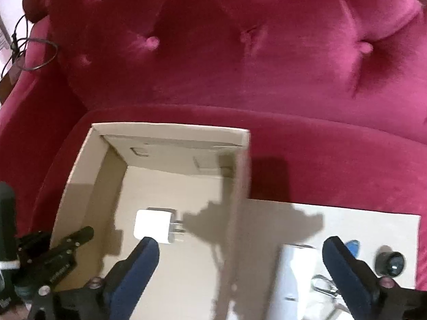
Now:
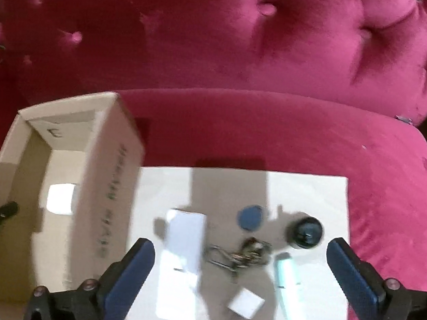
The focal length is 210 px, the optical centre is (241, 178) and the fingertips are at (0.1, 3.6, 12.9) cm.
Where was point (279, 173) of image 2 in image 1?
[372, 211]
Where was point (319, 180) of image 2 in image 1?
[402, 218]
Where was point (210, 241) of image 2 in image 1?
[317, 272]
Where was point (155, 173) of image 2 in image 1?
[264, 207]
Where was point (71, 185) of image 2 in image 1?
[168, 213]
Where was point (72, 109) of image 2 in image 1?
[182, 136]
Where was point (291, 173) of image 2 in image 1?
[381, 211]
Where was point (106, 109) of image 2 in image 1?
[243, 148]
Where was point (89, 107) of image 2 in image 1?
[209, 138]
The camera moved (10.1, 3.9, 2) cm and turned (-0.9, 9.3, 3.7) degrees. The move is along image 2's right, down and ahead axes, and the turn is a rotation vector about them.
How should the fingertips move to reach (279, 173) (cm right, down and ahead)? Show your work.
Match in image 1: (372, 211)
Lens distortion: too large to triangulate
Depth by eye ≈ 27.0 cm
Right of the camera = (x - centre x) * depth / focal length = (279 - 241) * 27.0 / 210 = 4.9 cm
Down from the camera = (y - centre y) * depth / focal length = (173 - 178) * 27.0 / 210 = -0.6 cm
Offset = (right, down, depth) - fingertips = (4.9, -0.6, 27.0) - (0.1, 3.6, 12.9) = (4.8, -4.2, 14.1) cm
Is that point where the fingertips would close? no
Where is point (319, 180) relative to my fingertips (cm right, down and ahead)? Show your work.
Match in image 1: (402, 218)
Lens distortion: too large to triangulate
Depth by eye ≈ 27.0 cm
Right of the camera ≈ 10.5 cm
Down from the camera ≈ 0.3 cm
Offset = (right, down, depth) - fingertips = (10.5, 0.3, 27.0) - (0.1, 3.6, 12.9) = (10.4, -3.3, 14.1) cm
Is that point where the fingertips would close? no
